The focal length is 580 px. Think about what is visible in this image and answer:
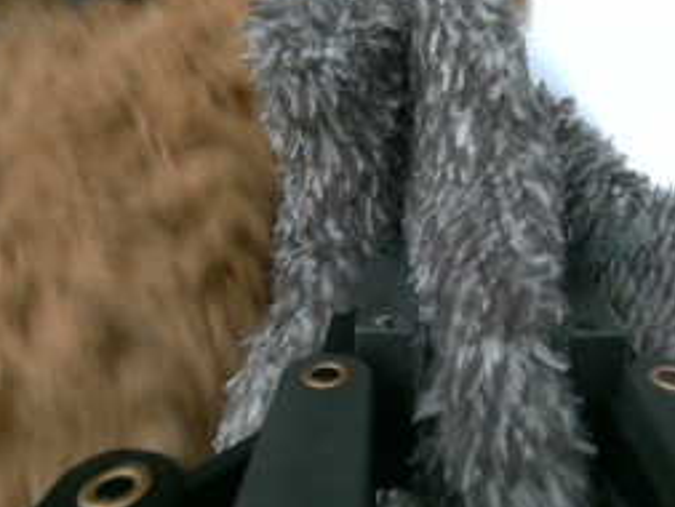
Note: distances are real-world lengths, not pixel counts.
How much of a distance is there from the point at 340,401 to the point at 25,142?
4.74 inches

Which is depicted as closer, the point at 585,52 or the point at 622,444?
the point at 622,444

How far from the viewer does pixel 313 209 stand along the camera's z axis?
0.10m

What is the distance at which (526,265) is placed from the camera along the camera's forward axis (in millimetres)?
73

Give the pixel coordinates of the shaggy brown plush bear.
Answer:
(17, 292)

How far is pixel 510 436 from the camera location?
6.5 centimetres

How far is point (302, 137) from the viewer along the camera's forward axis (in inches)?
3.90

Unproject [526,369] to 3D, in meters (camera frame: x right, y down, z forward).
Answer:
(0.023, 0.014, 0.068)

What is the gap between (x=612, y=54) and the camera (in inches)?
8.61

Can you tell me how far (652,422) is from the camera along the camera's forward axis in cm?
5.9

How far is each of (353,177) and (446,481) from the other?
0.05 m

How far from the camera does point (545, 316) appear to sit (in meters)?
0.07

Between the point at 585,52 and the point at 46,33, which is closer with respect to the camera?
the point at 46,33

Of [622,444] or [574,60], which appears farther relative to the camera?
[574,60]

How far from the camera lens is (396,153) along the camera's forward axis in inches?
3.91

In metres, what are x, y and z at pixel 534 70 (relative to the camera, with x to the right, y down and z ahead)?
(0.081, -0.075, 0.228)

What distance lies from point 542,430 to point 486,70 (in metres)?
0.05
